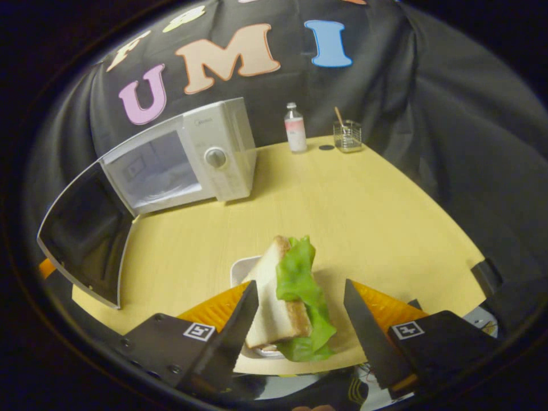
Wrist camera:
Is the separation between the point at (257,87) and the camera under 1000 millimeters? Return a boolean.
true
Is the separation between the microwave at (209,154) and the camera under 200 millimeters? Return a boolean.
false
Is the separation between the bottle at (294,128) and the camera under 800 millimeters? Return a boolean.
true
